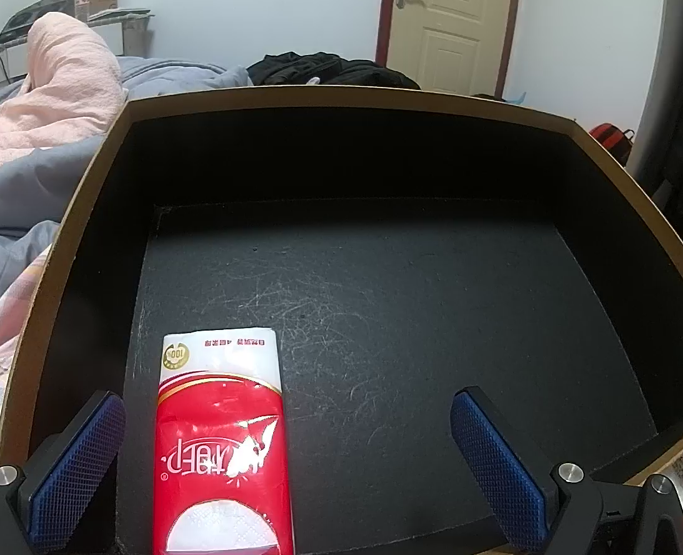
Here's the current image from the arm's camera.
Tell me if the spot at 205,537 is beyond 5 centimetres from the camera. Answer yes or no.
yes
Which has the larger depth value, the spot at 5,458 or the spot at 407,97? Reply in plain English.
The spot at 407,97 is more distant.
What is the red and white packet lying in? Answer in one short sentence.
The red and white packet is lying in the open box with a black interior.
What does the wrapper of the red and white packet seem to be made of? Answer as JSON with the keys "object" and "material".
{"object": "red and white packet wrapper", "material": "plastic"}
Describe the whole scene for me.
Two gripper fingers with blue textured pads reach over an open box with a black, scratched interior and a brown rim. A shiny packet lies inside on the left. Behind the box are rumpled bedding, dark clothing, a pale door and white walls.
The black-lined cardboard box seen at 408,119 and the spot at 159,308: which is further from the camera? Reply in plain English.
The black-lined cardboard box seen at 408,119 is farther.
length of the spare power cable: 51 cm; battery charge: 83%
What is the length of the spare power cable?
The spare power cable is 51 cm long.
From where this photo was taken, how far away is the spot at 242,47? A rough figure will do. Reply in plain English.
196 centimetres from the camera.
